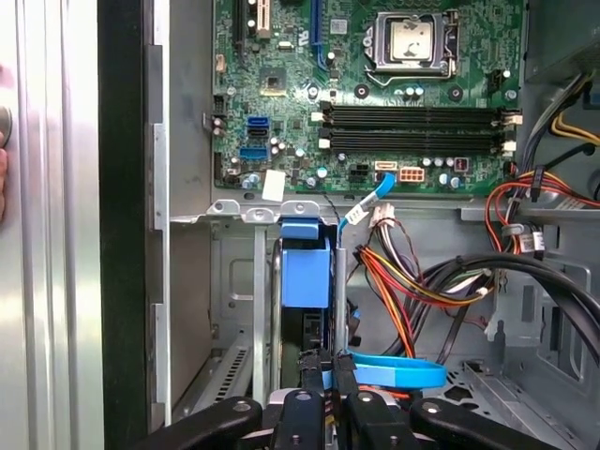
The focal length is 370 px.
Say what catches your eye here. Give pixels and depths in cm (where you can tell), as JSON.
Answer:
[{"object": "thin blue cable", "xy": [394, 374]}, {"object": "disk", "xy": [305, 267], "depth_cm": 16.9}]

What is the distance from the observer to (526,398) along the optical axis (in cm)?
27.5

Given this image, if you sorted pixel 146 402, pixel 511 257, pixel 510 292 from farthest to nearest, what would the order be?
pixel 510 292 → pixel 511 257 → pixel 146 402

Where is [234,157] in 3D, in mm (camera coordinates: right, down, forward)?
(-54, -60, 306)

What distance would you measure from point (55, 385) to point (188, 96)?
298 mm

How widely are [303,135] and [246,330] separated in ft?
0.581

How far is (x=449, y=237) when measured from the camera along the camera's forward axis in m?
0.318

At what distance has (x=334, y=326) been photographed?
181mm

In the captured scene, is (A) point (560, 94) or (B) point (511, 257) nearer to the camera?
(B) point (511, 257)

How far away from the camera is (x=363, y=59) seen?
11.90 inches

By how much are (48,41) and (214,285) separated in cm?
26.3

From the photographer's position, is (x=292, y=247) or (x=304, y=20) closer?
(x=292, y=247)

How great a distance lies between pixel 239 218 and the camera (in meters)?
0.184

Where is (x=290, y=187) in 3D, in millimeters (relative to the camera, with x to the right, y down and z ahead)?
(-8, -35, 309)

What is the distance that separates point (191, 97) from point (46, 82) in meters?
0.170

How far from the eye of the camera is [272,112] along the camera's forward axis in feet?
1.006

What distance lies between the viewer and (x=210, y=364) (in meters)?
0.301

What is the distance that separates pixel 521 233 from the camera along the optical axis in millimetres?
277
